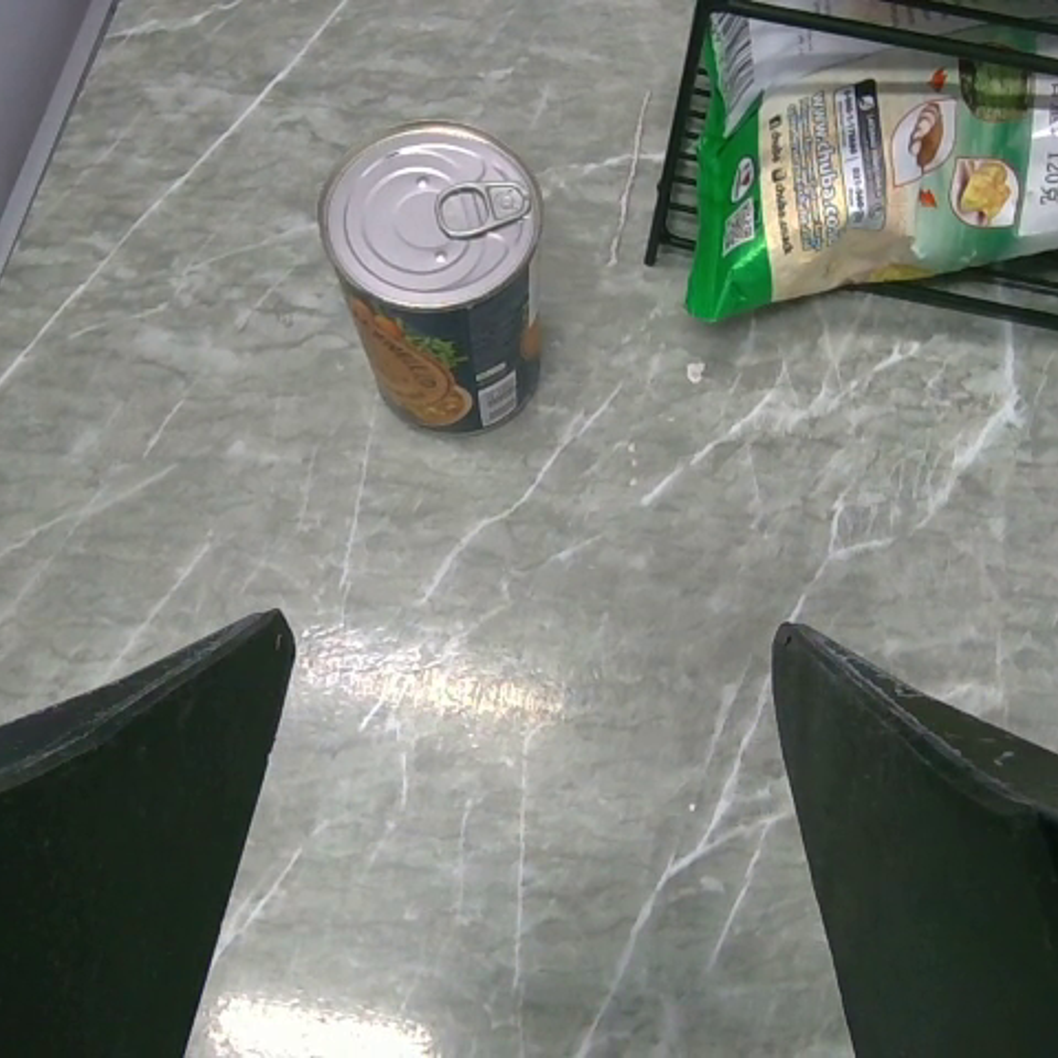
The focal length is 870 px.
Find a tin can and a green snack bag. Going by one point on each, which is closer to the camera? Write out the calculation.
Tin can: at (428, 214), depth ≈ 28.9 cm
Green snack bag: at (860, 164), depth ≈ 32.0 cm
Compare the depths: 28.9 < 32.0
Answer: tin can
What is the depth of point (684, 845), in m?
0.335
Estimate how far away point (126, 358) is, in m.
0.387
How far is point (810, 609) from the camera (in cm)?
36.3
